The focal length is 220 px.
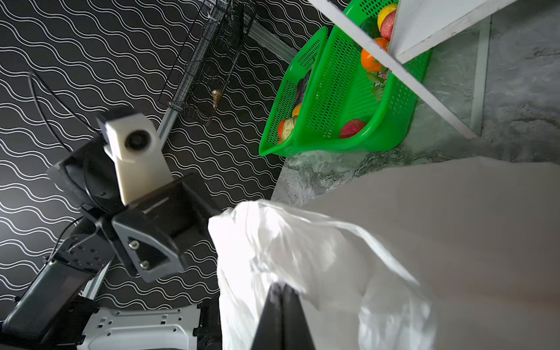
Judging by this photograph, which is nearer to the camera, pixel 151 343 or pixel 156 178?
pixel 156 178

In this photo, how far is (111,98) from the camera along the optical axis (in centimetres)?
62.9

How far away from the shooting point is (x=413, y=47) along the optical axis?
194 mm

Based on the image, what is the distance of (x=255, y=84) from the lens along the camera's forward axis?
799 millimetres

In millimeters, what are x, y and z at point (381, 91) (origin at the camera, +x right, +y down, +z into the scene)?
(201, -156, 438)

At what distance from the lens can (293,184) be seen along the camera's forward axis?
66.1 cm

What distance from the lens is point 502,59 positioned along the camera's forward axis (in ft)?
0.92

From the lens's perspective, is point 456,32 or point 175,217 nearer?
point 456,32

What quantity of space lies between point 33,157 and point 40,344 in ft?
1.43

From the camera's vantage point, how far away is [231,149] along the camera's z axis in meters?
0.77

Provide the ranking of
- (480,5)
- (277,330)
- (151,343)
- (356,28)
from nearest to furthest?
1. (277,330)
2. (480,5)
3. (356,28)
4. (151,343)

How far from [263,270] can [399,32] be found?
24.3 cm

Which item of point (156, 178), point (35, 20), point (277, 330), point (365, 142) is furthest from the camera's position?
point (35, 20)

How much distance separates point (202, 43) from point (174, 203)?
0.65 m

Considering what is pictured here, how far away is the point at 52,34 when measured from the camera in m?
0.57

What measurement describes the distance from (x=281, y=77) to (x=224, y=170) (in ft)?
1.29

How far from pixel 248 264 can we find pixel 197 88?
71.9 cm

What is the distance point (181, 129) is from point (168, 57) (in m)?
0.21

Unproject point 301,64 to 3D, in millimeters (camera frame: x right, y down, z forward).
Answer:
(79, -372, 792)

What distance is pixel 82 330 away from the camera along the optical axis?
0.41 m

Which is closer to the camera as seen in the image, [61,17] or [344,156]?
[344,156]

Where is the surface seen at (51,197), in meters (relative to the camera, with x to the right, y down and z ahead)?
(-0.593, 0.055, 0.585)

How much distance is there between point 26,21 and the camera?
552mm
